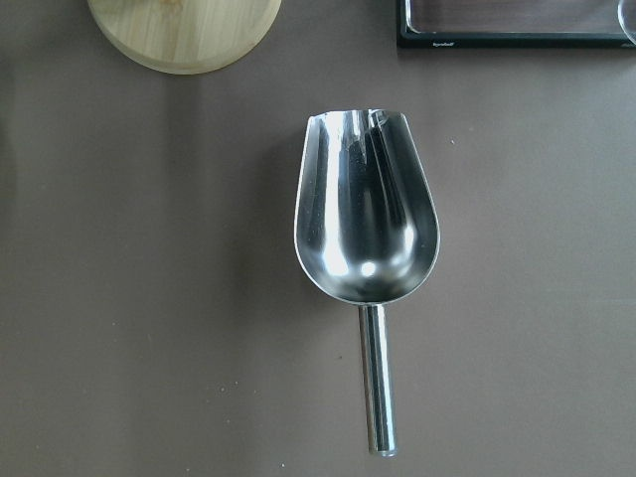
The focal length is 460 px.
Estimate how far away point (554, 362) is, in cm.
34.5
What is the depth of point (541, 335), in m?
0.345
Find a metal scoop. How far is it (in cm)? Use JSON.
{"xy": [367, 220], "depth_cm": 32.3}
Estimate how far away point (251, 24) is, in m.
0.341
